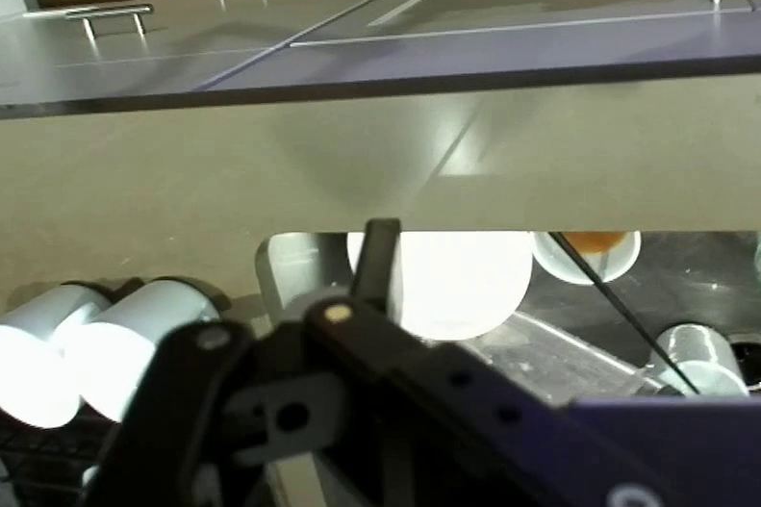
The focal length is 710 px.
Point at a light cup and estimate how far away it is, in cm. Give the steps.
Location: (18, 367)
Endpoints: (12, 416), (48, 291)
Apparent span = √((48 - 12)² + (416 - 291)²) = 130 px
Physical span ≈ 9.1 cm
Distance from the camera = focal length · physical span / apparent span = 710 · 9.1 / 130 = 49.7 cm
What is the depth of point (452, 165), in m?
0.437
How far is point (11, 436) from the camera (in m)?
0.629
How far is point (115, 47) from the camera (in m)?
0.759
